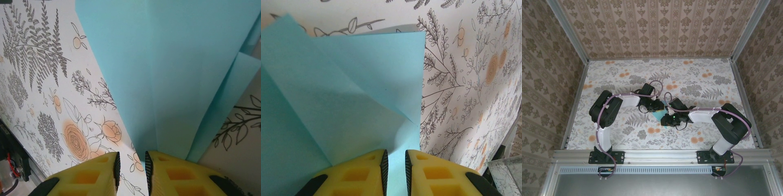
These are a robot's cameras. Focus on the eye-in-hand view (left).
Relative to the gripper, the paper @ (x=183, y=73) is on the right.
